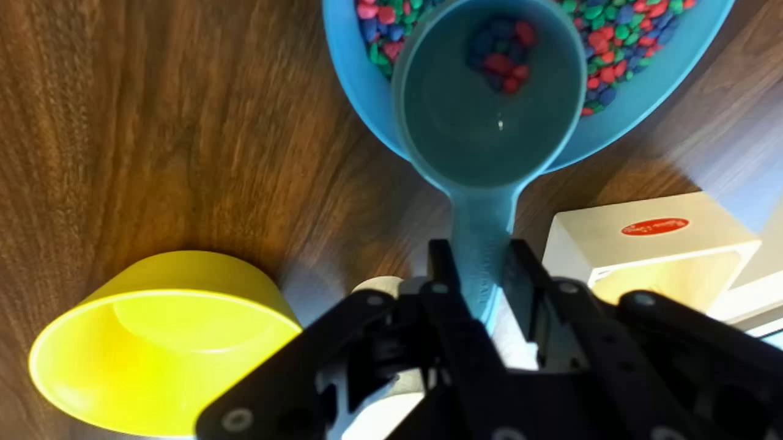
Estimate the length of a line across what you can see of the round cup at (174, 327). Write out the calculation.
Physical span ≈ 16.0 cm
Endpoints: (79, 419), (243, 262)
Apparent span = √((243 − 79)² + (419 − 262)²) = 227 px
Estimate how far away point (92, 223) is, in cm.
29.3
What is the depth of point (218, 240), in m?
0.319
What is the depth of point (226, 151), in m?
0.275
